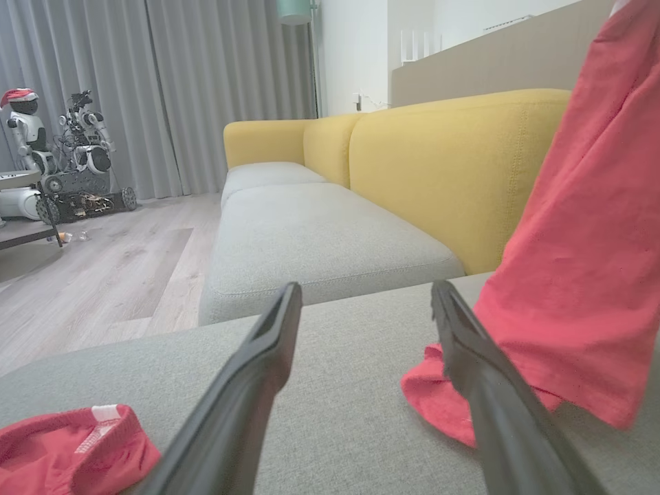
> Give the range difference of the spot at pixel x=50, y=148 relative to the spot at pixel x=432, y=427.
2.80 m.
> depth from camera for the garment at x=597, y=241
0.23 m.
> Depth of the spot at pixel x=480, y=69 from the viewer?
1.13 m.
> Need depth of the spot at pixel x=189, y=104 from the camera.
3.38 m.
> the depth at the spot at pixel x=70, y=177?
2.85 m.
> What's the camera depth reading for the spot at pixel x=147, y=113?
3.32 m.
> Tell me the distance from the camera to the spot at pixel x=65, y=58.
3.05 m.
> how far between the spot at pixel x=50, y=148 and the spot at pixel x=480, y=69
3.50 m.
